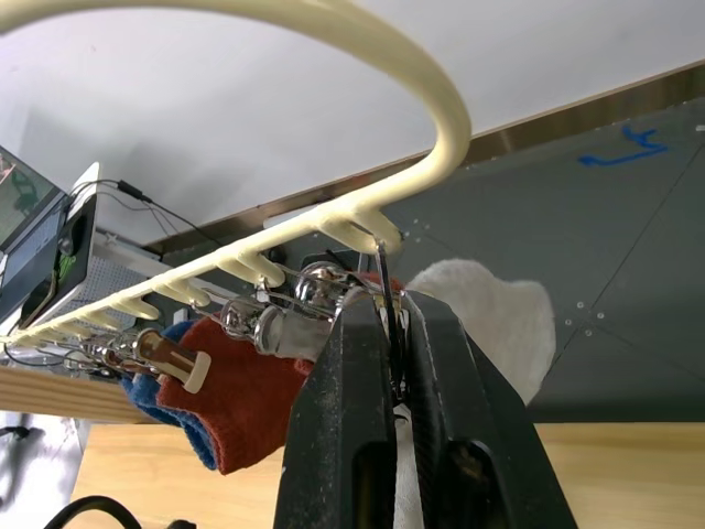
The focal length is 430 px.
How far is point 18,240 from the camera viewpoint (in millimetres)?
1258

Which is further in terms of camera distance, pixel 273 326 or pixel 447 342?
pixel 273 326

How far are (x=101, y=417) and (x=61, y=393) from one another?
0.208ft

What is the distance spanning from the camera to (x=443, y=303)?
0.086m

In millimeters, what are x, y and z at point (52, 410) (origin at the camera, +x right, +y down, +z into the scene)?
(-355, 175, 502)

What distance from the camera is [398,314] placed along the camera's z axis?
0.092m

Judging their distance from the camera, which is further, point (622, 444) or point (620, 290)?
point (620, 290)

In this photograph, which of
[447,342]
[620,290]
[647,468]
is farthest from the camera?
[620,290]

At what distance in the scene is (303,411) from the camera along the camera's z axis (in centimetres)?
6.5

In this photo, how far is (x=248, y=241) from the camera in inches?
4.55

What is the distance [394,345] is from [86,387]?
22.44 inches

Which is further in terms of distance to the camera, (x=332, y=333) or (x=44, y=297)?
(x=44, y=297)

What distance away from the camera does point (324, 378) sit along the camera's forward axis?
0.069 metres

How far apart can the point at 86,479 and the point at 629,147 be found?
1.202 metres

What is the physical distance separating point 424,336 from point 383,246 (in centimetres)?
2.8

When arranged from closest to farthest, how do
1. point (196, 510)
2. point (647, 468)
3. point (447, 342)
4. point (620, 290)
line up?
point (447, 342)
point (647, 468)
point (196, 510)
point (620, 290)

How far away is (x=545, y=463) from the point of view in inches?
2.37

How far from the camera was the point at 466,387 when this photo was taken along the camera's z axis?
6.6 centimetres

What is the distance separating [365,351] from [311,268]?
54 mm

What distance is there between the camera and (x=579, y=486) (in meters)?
0.259

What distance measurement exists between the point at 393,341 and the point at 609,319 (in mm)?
925

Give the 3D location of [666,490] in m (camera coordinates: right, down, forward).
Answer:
(0.176, 0.127, 0.236)

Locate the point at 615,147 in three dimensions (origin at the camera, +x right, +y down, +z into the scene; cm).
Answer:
(60.7, -26.6, 97.5)
